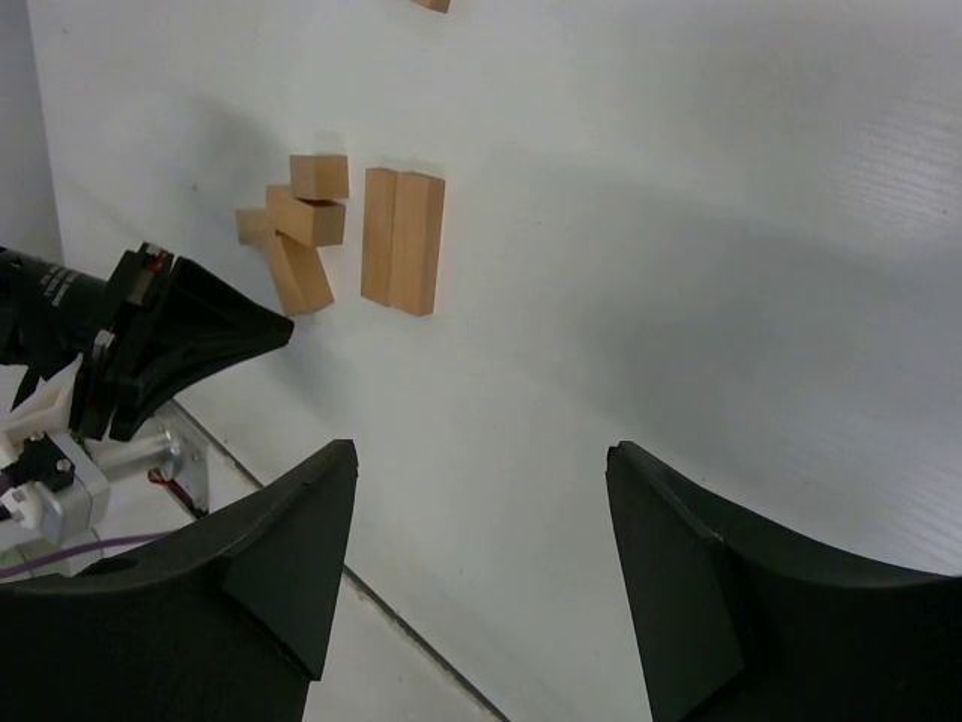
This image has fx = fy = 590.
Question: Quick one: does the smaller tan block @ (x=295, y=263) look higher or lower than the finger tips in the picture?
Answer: The smaller tan block @ (x=295, y=263) is higher in the picture.

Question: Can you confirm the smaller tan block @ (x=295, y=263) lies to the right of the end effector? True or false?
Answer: False

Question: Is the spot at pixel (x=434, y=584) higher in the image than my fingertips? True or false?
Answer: False.

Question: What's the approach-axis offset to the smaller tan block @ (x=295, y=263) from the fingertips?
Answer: I'd say 22.1cm.

